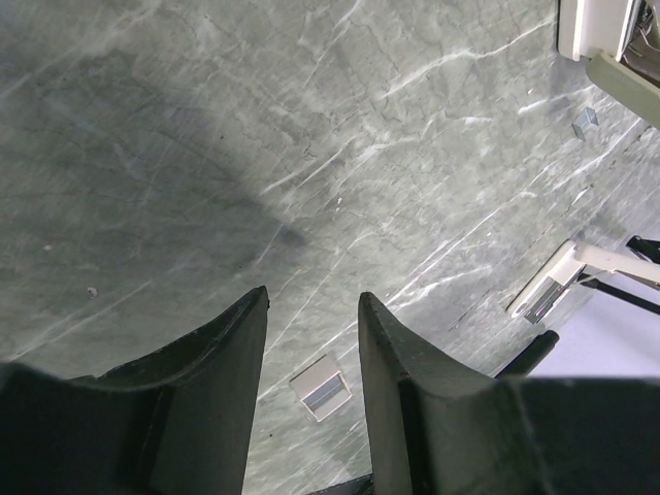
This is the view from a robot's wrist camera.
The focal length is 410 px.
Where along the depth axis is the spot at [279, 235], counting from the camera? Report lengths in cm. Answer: roughly 16.3 centimeters
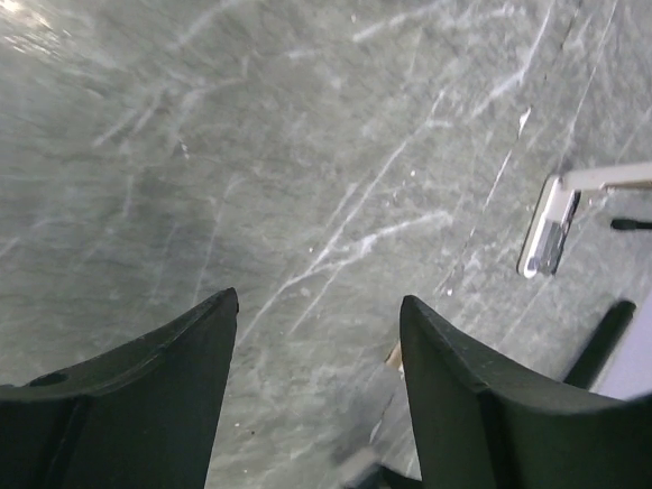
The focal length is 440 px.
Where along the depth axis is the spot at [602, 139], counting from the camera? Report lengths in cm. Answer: roughly 47.2 centimeters
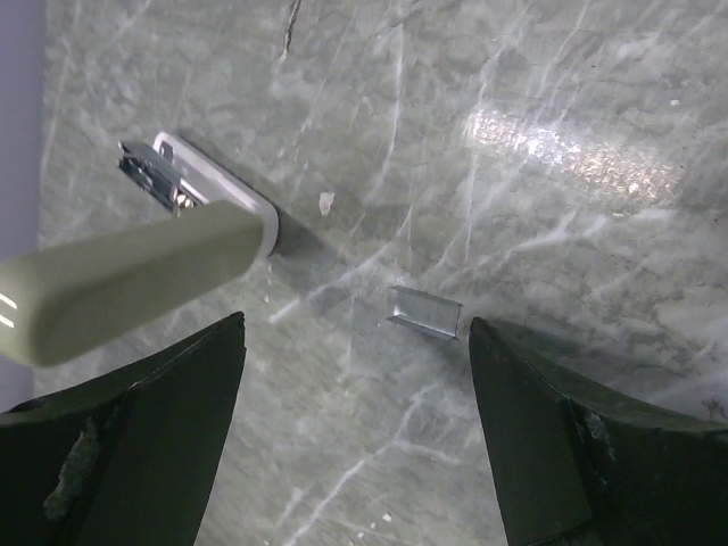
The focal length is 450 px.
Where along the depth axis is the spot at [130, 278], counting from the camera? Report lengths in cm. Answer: roughly 12.8 centimeters
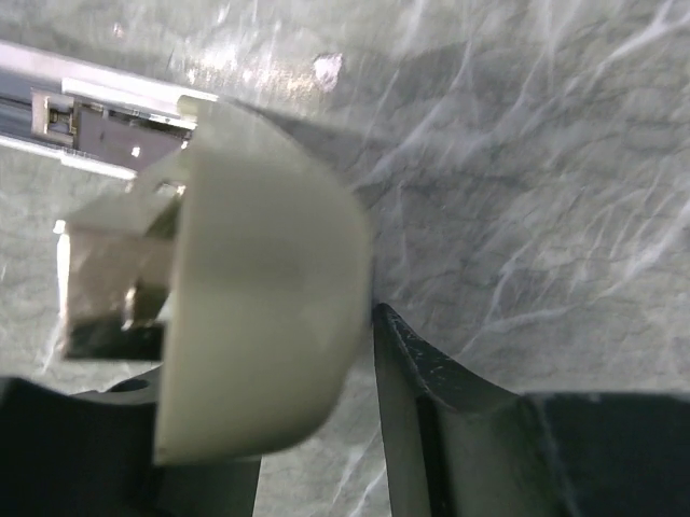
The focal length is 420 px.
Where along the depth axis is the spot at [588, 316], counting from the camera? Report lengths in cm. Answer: roughly 15.0 centimeters
